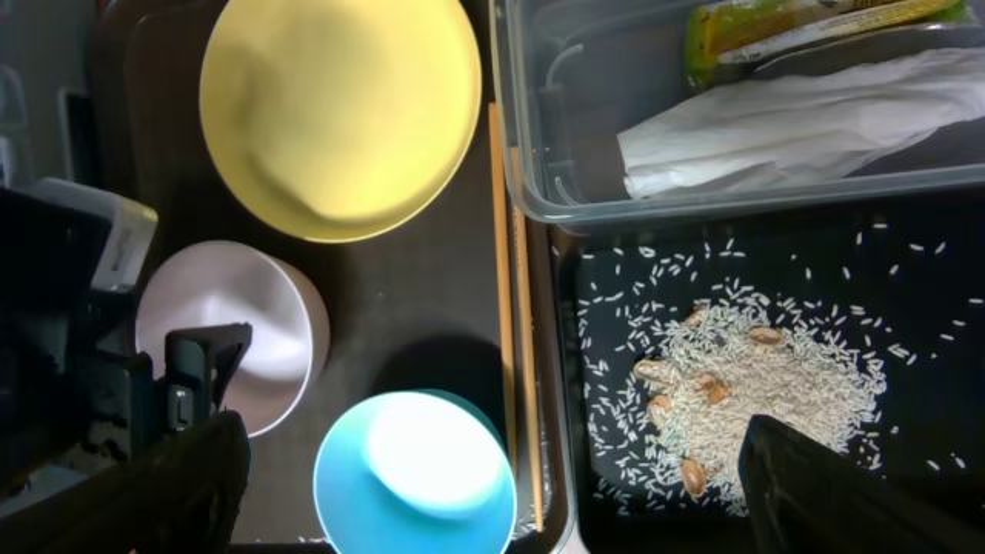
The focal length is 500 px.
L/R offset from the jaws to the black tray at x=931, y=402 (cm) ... 24.6 to the right
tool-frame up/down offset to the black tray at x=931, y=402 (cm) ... 10.8 down
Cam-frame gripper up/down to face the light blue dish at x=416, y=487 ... down
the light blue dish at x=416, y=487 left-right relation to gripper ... left
